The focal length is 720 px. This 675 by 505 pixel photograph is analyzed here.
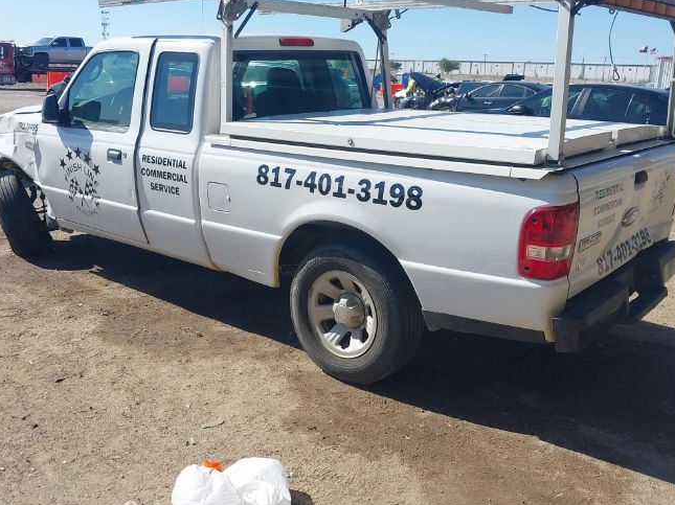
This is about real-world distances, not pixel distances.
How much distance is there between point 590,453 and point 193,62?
345 cm

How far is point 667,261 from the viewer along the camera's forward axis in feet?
14.5

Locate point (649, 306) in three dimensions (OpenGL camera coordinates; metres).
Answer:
(1.83, -0.32, -4.22)

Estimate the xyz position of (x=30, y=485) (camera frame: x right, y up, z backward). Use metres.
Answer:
(-1.41, -1.07, -3.35)

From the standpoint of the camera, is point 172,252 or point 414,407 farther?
point 172,252

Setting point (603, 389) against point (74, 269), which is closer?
point (603, 389)

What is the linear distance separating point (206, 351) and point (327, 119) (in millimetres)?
1777

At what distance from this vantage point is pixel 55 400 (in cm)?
412

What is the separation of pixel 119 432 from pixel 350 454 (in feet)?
3.99

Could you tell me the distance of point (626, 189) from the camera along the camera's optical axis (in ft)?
12.8

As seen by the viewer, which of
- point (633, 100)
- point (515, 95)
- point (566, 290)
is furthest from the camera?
point (515, 95)

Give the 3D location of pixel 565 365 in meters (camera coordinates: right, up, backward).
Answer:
(1.48, -0.73, -4.70)

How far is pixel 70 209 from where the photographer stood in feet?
19.3

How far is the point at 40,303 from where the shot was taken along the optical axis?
5603 millimetres

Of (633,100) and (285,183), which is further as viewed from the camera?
(633,100)

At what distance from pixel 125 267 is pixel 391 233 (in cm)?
354

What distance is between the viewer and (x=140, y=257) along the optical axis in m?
6.86

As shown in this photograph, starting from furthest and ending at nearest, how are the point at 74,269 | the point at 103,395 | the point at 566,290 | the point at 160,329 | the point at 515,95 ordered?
the point at 515,95
the point at 74,269
the point at 160,329
the point at 103,395
the point at 566,290

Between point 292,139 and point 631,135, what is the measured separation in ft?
6.71

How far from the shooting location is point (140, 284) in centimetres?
609

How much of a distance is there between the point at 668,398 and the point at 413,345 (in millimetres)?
1577

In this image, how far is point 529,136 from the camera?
413cm

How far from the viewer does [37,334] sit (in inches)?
198
